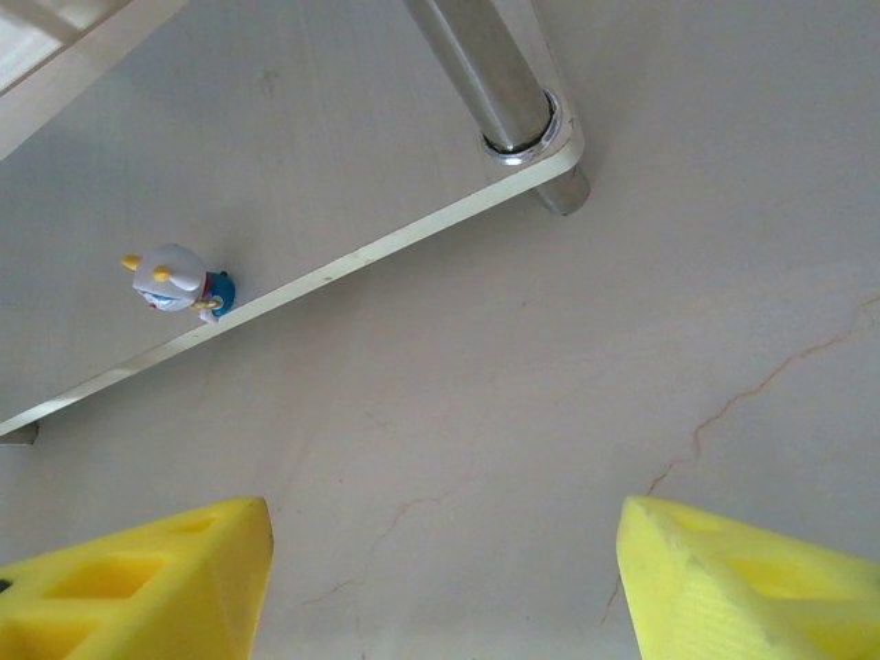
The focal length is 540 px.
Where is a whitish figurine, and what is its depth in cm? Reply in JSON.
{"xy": [172, 278], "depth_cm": 22.0}
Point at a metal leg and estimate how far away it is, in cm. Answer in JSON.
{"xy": [469, 37], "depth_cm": 14.7}
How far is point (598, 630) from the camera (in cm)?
21.9
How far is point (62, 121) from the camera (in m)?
0.361
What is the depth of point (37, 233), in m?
0.354
